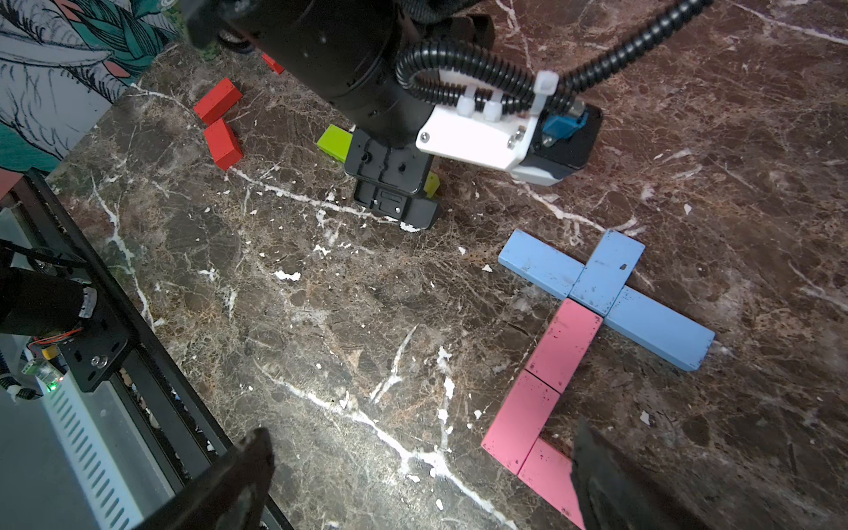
the red block @ (225,94) observed depth:
15.5 inches.
object length the pink block @ (563,345):
2.4 inches.
